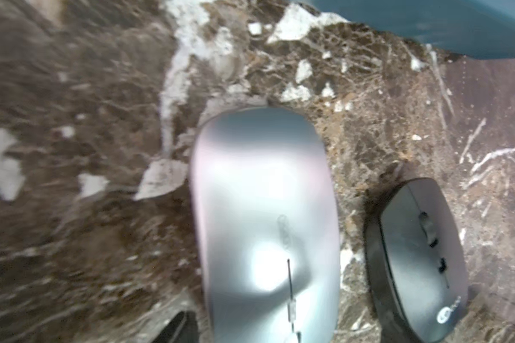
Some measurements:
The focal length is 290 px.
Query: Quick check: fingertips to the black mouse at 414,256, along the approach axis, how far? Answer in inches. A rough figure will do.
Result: 2 in ahead.
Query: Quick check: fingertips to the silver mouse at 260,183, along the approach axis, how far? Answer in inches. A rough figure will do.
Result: 1 in ahead.
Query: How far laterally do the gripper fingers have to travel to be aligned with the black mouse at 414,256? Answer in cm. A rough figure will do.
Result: Looks like 6 cm right.
